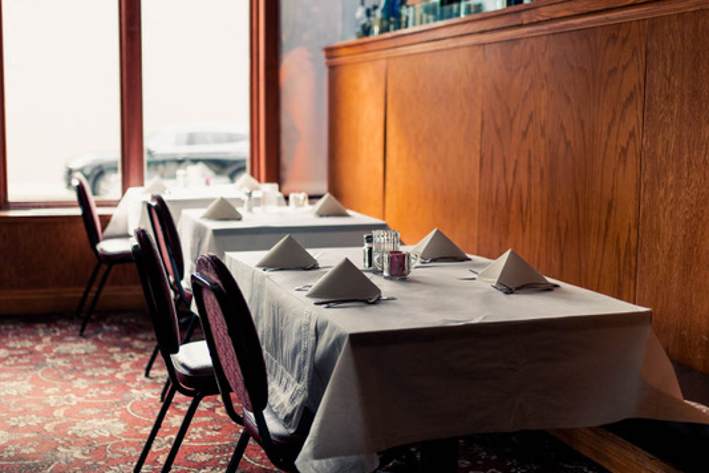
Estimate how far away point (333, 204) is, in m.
4.758
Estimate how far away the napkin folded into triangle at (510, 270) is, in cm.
278.3
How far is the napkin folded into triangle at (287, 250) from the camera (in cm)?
318.8
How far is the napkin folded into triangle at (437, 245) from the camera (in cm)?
338.5
